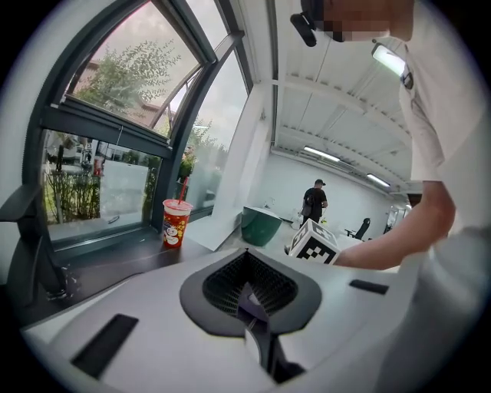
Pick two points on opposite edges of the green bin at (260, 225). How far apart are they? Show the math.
Physical size: about 66.0 cm
Edges: (241, 218), (274, 234)
Size in the image = sqrt((274 - 241)^2 + (234 - 218)^2) = 37 px
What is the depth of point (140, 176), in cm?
62.5
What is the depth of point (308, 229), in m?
0.166
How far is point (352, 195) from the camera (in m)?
3.804
